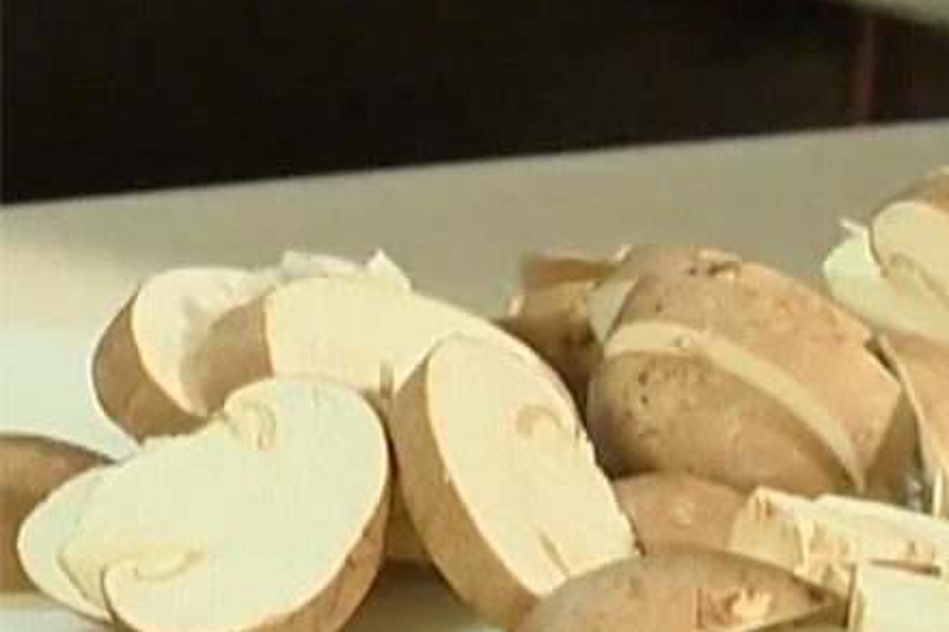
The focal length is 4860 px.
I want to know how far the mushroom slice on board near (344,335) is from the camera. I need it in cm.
roughly 62.4 centimetres
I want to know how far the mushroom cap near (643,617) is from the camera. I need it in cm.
roughly 57.1 centimetres
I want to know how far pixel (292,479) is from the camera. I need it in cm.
roughly 59.2 centimetres
